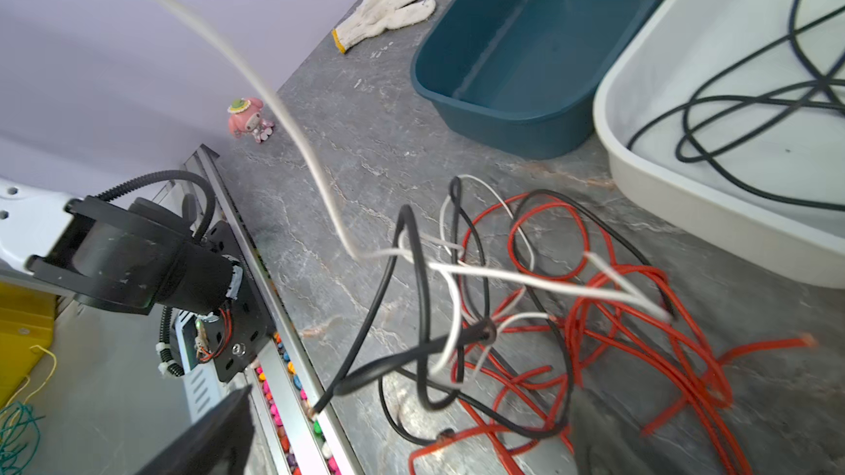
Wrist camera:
Operator: Along the horizontal axis of the image, is the teal bin near x=520, y=49 left or right of the white tray near x=721, y=15?
Robot: left
Operator: To steer the gripper away from the white tray near x=721, y=15, which vertical direction in the image is correct?
Robot: down
Operator: Does 420mm of forward motion overshoot the teal bin near x=520, y=49, in terms of where the gripper's fingertips end up? Yes or no?
Robot: yes
